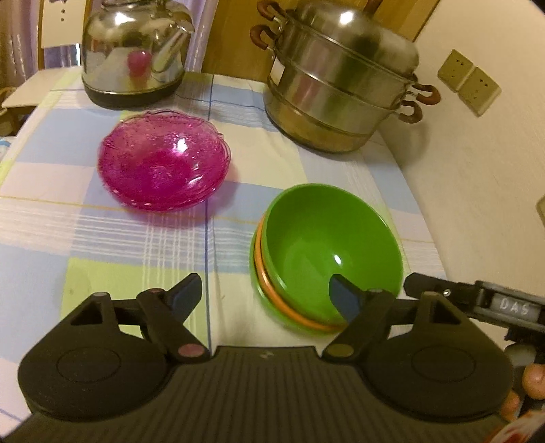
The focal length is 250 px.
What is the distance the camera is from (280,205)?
248mm

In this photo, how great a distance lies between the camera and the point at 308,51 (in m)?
0.348

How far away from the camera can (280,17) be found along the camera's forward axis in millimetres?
372

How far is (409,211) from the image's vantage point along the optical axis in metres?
0.494

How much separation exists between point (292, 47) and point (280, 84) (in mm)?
77

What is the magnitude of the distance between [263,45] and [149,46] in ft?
0.700

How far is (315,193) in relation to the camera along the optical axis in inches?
10.54

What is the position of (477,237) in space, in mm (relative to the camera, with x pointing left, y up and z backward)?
(-416, -41, -367)

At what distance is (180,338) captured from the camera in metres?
0.065

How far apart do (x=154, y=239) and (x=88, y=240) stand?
0.296ft

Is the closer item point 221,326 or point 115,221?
point 221,326

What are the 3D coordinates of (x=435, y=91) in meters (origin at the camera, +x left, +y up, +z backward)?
(-0.329, 0.241, -0.367)

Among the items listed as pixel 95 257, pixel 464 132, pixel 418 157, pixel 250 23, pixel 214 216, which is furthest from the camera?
pixel 418 157

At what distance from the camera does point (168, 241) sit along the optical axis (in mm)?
302

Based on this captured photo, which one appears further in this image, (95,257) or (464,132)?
(464,132)

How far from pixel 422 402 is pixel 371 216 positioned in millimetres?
241

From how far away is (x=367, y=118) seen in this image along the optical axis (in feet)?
1.363

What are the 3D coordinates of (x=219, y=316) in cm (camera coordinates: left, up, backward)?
(5.2, -11.4, -27.2)

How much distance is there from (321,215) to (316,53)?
0.269 metres

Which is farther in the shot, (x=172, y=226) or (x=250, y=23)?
(x=250, y=23)

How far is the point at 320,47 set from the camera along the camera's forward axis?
0.332 metres

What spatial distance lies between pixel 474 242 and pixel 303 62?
46.5 cm

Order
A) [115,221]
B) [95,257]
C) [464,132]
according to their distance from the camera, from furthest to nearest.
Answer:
1. [464,132]
2. [115,221]
3. [95,257]
